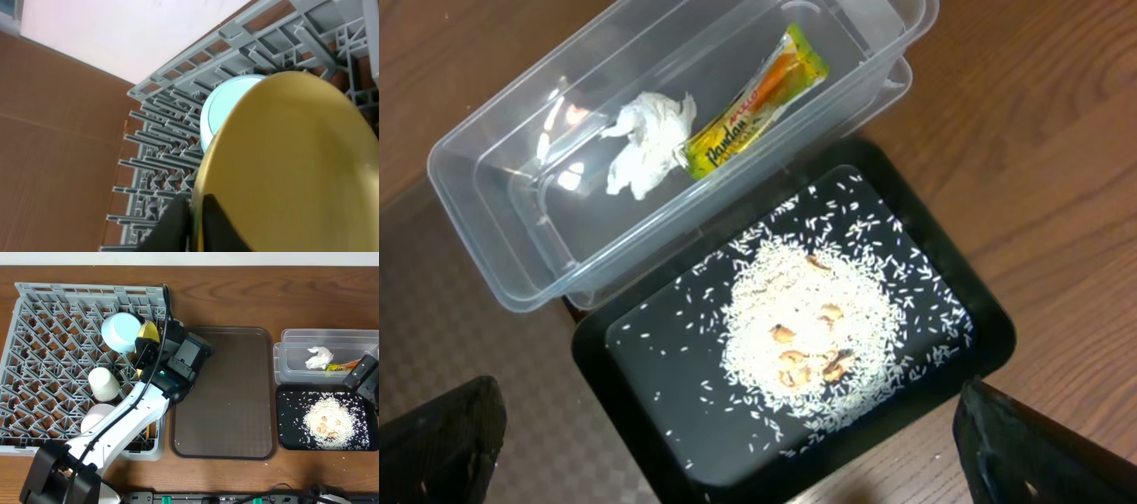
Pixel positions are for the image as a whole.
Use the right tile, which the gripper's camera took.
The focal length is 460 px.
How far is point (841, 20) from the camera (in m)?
0.357
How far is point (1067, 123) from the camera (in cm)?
33.3
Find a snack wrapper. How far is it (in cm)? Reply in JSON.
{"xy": [749, 106], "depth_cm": 34.5}
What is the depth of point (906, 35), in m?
0.247
